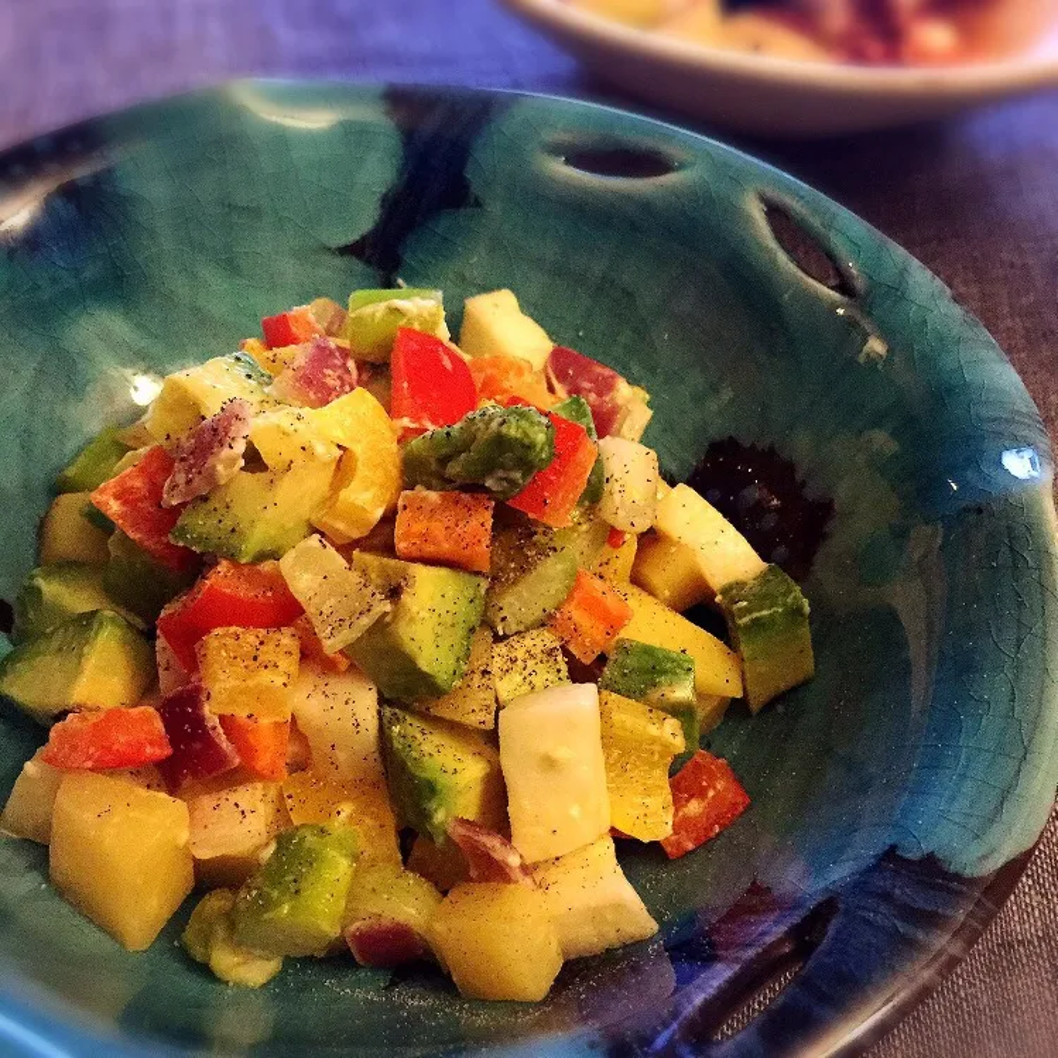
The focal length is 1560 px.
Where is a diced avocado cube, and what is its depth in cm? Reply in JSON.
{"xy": [256, 513], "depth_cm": 20.5}
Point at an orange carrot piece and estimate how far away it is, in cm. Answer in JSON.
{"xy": [445, 529], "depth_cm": 20.4}
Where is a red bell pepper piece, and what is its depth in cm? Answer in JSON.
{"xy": [228, 606], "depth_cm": 20.5}
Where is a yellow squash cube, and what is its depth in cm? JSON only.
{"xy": [120, 855], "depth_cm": 19.0}
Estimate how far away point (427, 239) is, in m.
0.257
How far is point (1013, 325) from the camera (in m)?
0.277
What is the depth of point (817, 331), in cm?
23.1
